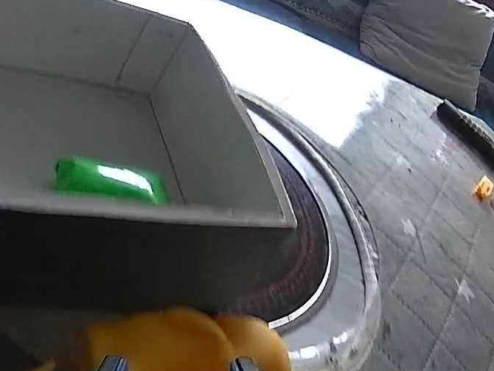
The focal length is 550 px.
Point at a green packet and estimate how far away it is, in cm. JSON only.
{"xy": [110, 180], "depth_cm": 27.0}
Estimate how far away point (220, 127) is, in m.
0.313
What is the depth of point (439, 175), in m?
0.548
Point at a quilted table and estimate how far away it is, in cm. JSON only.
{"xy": [435, 250], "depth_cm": 43.4}
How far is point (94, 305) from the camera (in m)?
0.249
